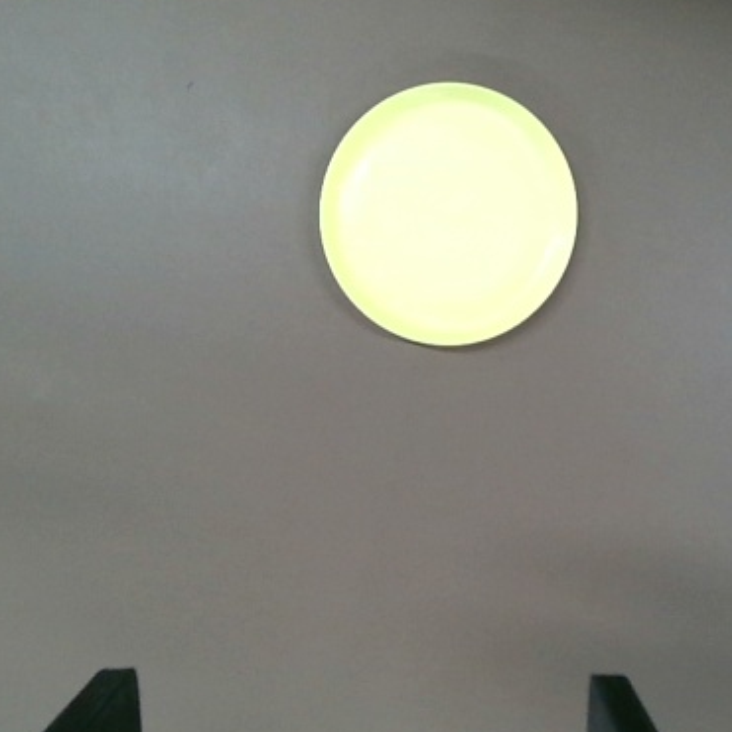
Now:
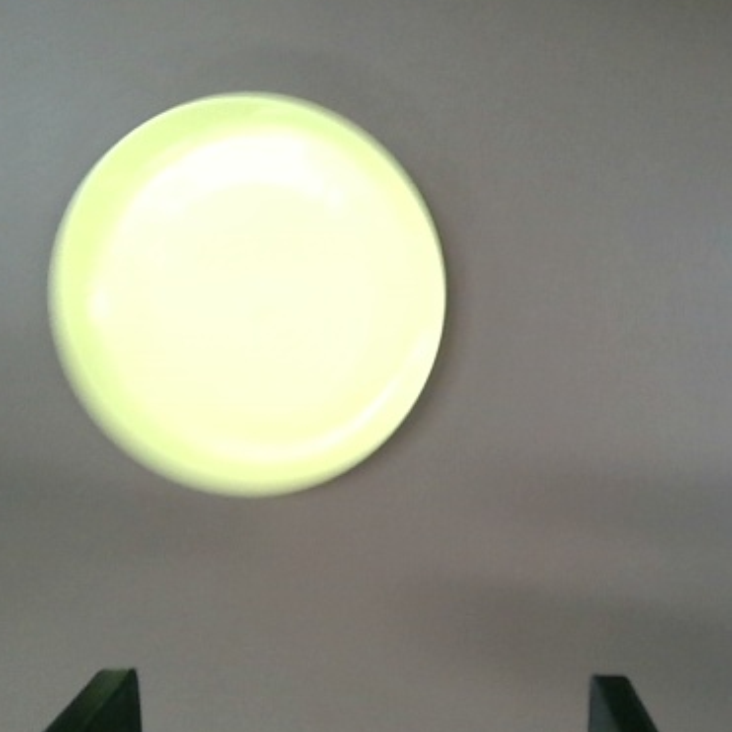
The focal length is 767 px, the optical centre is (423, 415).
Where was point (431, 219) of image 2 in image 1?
[569, 175]
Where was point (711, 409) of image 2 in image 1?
out of view
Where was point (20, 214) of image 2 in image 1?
[294, 155]
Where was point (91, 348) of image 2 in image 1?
[338, 246]
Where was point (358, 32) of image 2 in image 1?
[530, 48]
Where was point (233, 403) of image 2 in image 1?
[428, 290]
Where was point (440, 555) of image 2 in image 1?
[559, 404]
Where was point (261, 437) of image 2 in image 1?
[445, 314]
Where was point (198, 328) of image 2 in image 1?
[409, 238]
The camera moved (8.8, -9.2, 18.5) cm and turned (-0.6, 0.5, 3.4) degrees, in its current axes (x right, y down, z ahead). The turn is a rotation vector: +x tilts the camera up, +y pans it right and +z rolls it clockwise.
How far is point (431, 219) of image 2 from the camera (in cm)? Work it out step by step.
Match in image 1: (569, 175)
Lens distortion: small
Corrected for the turn = (569, 175) rotated by (0.6, -0.5, -3.4) degrees = (548, 158)
Disparity in x = 548 - 431 = 117 px
Pixels from centre = 548 - 423 = 125 px
Depth = (focal length × move right - pixels from centre × move ahead) / disparity = (767 × 8.8 - 125 × 18.5) / 117 = (6749.6 - 2312.5) / 117 = 4437.1 / 117 = 37.9 cm
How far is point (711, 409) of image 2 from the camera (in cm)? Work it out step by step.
Match in image 1: out of view, so can't triangulate
Estimated depth ≈ 38.0 cm
